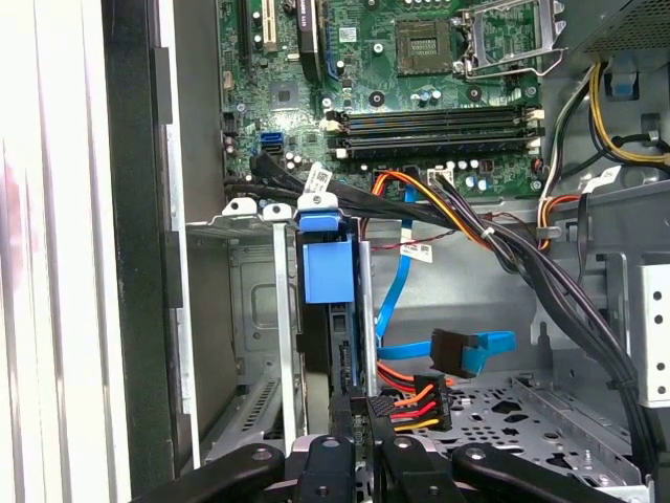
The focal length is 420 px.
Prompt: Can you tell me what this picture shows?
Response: A black gripper reaches into an open computer case containing a motherboard, bundles of cables and a drive bay with blue plastic parts.

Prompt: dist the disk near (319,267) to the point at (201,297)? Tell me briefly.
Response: From the disk near (319,267) to the point at (201,297) it is 108mm.

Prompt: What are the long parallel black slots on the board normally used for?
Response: Holding memory (RAM) modules.

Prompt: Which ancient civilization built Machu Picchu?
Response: The Inca.

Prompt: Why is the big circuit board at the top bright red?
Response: It's actually green.

